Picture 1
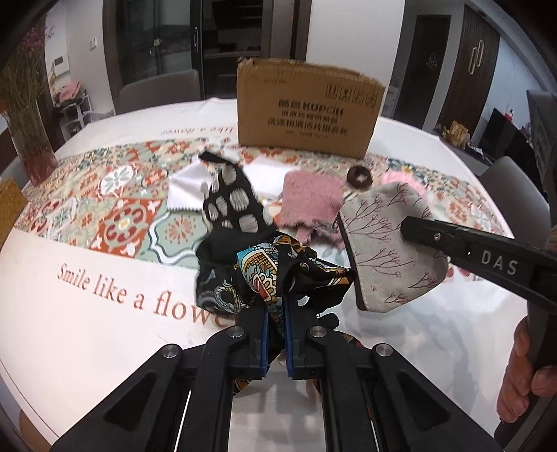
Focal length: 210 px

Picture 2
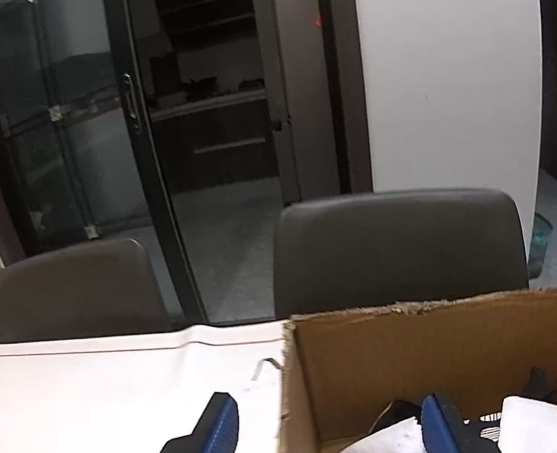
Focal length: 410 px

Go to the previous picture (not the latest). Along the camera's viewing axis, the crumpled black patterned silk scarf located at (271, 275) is 0.095 m out.
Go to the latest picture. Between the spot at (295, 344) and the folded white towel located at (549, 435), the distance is 0.187 m.
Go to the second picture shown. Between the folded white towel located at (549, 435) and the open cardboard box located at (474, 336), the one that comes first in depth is the folded white towel.
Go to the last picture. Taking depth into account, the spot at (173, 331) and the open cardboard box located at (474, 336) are 0.447 m apart.
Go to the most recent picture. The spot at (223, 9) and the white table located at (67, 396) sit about 3.220 m from each other.
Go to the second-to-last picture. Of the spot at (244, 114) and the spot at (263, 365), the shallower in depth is the spot at (263, 365).
